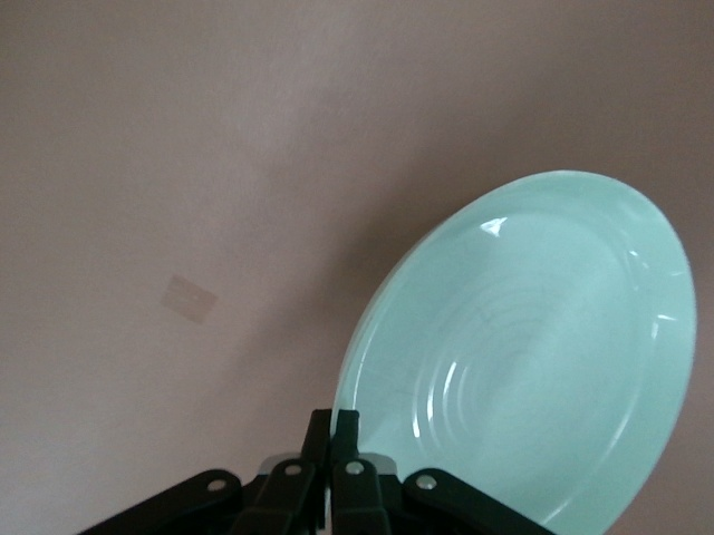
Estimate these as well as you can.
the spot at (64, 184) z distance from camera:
23.8 cm.
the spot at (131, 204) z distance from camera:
24.3 cm.
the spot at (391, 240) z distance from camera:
25.7 cm.
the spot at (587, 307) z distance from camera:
19.4 cm.
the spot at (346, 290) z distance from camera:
26.5 cm.
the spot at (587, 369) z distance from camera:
20.4 cm.
